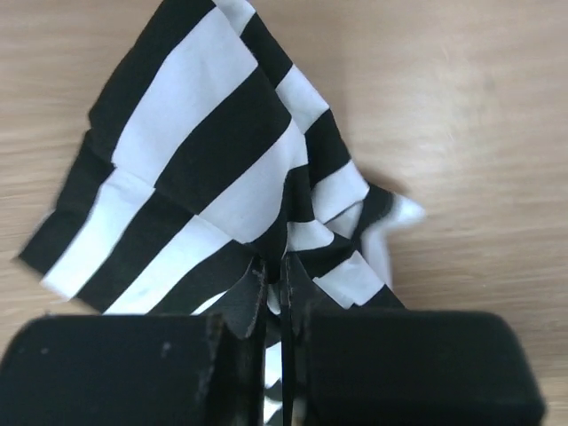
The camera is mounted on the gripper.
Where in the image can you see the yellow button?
I don't see any yellow button in this image.
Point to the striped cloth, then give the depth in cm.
column 204, row 169, 15.2 centimetres
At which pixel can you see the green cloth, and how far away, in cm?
I can't tell, because I don't see any green cloth.
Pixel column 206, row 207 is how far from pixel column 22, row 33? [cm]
11.1 centimetres
